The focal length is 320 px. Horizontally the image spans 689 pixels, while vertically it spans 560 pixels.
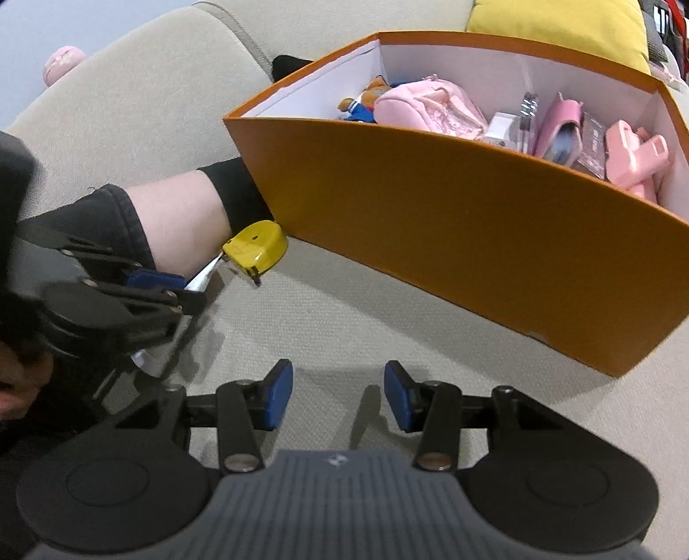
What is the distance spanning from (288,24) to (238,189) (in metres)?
0.29

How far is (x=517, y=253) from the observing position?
13.9 centimetres

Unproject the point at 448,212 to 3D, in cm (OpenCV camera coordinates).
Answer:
(5.0, -3.2, 15.0)

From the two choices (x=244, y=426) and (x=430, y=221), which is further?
(x=430, y=221)

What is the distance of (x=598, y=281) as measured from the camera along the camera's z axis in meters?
0.11

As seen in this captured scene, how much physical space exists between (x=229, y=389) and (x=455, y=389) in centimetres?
7.0

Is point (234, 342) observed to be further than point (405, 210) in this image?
Yes

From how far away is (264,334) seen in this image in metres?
0.24

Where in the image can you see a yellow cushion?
[555,23]

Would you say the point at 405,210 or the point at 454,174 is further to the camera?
the point at 405,210

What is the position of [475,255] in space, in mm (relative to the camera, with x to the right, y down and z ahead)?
(68, -13, 161)

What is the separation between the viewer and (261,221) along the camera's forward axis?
0.32m

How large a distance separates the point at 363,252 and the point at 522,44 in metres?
0.24

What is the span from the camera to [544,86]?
22.4 cm

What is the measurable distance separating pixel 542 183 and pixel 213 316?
0.25m

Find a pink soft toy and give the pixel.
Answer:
[64,63]

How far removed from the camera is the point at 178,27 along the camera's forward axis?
29.2 cm

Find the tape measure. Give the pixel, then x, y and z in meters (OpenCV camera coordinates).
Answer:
[255,247], at (-0.075, -0.027, 0.272)

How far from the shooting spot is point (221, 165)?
0.30 meters

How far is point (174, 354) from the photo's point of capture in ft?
0.80

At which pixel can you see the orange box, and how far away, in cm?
[433, 212], 15.7 cm
